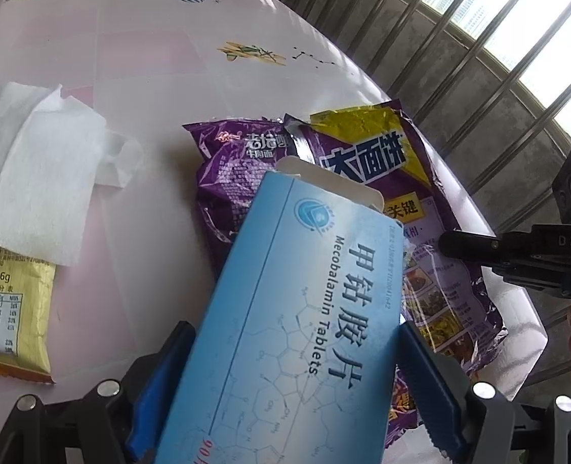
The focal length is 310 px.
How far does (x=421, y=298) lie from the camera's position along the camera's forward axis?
15.7 cm

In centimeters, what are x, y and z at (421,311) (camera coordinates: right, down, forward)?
(7.3, 4.2, 15.3)

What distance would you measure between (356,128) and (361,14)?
1201 millimetres

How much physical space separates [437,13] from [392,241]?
3.566 ft

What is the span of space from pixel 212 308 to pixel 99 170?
0.130m

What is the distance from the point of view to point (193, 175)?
195mm

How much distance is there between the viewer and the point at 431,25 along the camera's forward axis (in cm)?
80.6

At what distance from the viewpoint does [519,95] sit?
64.5cm

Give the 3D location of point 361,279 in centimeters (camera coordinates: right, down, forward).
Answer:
(2.7, 1.7, 11.0)

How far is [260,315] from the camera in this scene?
0.092m

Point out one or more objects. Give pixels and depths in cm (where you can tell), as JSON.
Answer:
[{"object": "barred metal railing", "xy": [545, 35]}, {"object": "table", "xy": [99, 60], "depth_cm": 22.7}]

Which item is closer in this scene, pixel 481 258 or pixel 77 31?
pixel 481 258

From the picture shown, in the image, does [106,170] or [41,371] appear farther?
[106,170]

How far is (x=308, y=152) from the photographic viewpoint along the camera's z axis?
0.623 feet

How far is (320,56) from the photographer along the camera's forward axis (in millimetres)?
380

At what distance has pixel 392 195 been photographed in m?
0.185

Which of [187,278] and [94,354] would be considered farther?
[187,278]
